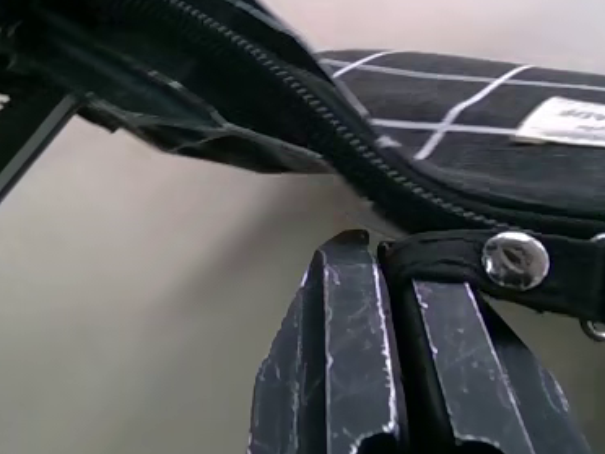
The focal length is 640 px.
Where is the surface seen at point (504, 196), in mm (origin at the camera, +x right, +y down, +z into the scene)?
(30, -5, 94)

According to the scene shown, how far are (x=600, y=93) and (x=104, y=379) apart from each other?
0.495ft

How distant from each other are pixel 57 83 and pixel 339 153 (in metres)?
0.069

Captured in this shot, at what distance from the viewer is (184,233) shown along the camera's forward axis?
0.672ft

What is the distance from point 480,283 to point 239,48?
2.44 inches

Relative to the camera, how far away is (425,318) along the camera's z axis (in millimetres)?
72

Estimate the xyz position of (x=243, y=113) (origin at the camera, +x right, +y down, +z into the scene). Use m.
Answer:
(-0.011, -0.021, 0.117)

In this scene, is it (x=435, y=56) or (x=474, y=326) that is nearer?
(x=474, y=326)

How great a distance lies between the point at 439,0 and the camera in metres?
0.237

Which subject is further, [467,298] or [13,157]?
[13,157]

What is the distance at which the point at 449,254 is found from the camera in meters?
0.084

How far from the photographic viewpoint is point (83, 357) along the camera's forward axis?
0.641 ft

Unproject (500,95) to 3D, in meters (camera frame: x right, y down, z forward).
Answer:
(0.041, -0.028, 0.131)

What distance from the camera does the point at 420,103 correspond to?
13.0 centimetres

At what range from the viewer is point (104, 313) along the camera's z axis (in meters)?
0.200

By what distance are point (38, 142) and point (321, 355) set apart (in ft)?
0.337

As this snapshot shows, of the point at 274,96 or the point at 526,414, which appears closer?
the point at 526,414

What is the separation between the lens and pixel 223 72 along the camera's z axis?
0.118 meters

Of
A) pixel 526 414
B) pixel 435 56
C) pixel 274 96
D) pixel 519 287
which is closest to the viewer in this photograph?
pixel 526 414

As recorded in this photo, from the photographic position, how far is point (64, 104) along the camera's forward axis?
0.142 metres

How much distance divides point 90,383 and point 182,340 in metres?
0.030

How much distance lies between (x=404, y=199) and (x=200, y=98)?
0.151 ft

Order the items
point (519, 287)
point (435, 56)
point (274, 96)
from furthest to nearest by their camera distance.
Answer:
point (435, 56)
point (274, 96)
point (519, 287)
